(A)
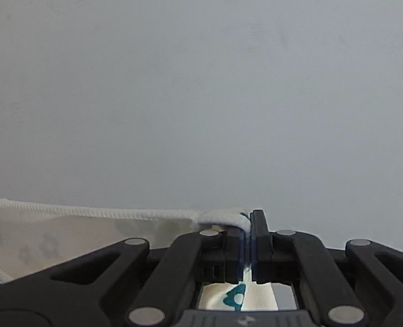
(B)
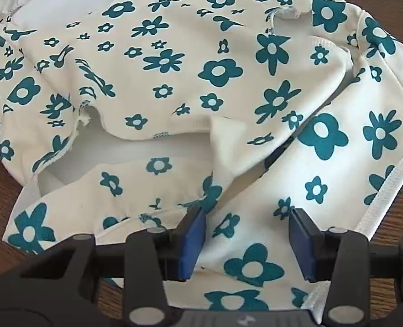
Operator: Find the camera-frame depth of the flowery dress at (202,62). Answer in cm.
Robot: Approx. 24.0 centimeters
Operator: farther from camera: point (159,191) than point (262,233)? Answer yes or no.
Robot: Yes
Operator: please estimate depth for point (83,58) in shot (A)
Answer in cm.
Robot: Approx. 82.1 centimeters
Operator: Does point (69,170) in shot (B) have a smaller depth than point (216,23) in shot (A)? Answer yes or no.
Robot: Yes
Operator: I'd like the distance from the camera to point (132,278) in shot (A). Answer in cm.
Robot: Approx. 8.0 centimeters
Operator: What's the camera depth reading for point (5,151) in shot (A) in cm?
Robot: Approx. 89.3 centimeters
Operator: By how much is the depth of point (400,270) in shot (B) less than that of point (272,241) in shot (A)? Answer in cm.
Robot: 3.1 centimeters
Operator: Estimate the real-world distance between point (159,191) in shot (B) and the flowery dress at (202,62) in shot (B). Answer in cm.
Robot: Approx. 11.1 centimeters
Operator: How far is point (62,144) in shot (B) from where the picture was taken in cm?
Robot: Approx. 19.4 centimeters
